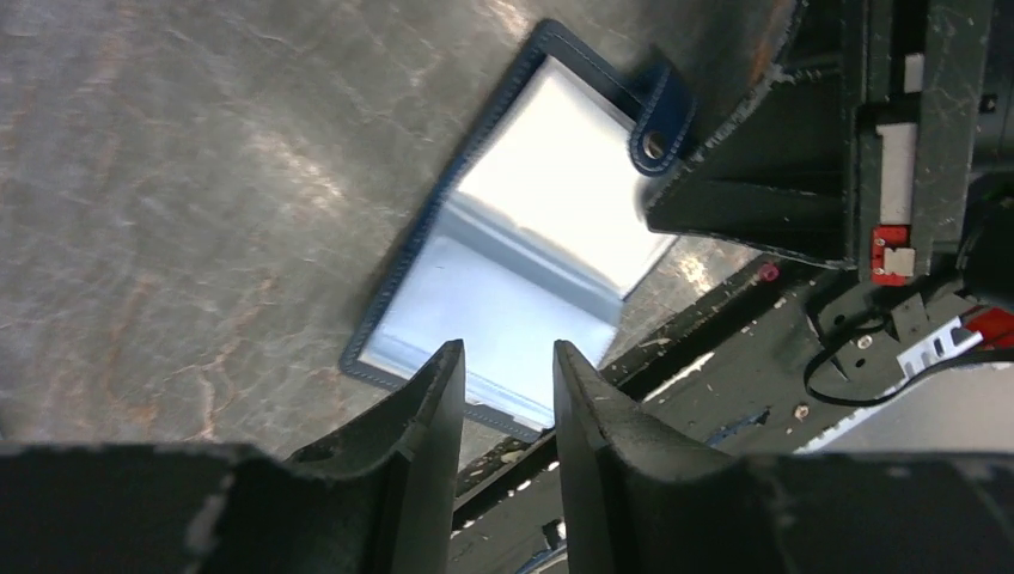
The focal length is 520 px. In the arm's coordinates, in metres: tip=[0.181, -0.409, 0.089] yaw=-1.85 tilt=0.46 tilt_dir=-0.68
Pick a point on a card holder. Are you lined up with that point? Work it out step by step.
Card holder: pixel (501, 275)
Where the gripper would land: (476, 257)
Offset right in the image ≈ 0.010 m
Offset up in the image ≈ -0.010 m
Image right, in the arm's axes = (cos(yaw), sin(yaw)) = (cos(-1.85), sin(-1.85)) = (-0.276, -0.961)
Image up, in the arm's axes = (-sin(yaw), cos(yaw)) = (0.961, -0.276)
Move = offset right × image right + offset up × image up = 0.010 × (-0.276, -0.961) + (-0.010) × (0.961, -0.276) = (-0.012, -0.007) m
New position = tip + move = (0.181, -0.409) + (-0.012, -0.007) = (0.169, -0.416) m
Distance to move = √((-0.012)² + (-0.007)²) = 0.014 m
Lined up (within 0.02 m)? 0.014 < 0.02, so yes
